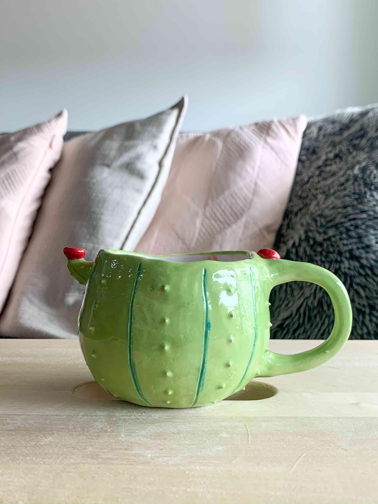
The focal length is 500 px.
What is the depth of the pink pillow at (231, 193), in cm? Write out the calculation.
Opposite edges: (135, 250), (306, 118)
Real size ≈ 45.3 cm
Size in the image = √((306 - 135)² + (250 - 118)²) = 216 px
Distance from the camera = focal length × real size / size in the image = 500 × 45.3 / 216 = 104.9 cm
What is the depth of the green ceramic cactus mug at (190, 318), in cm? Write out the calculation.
Opposite edges: (78, 325), (351, 330)
Real size ≈ 19.6 cm
Size in the image = √((351 - 78)² + (330 - 325)²) = 273 px
Distance from the camera = focal length × real size / size in the image = 500 × 19.6 / 273 = 35.9 cm
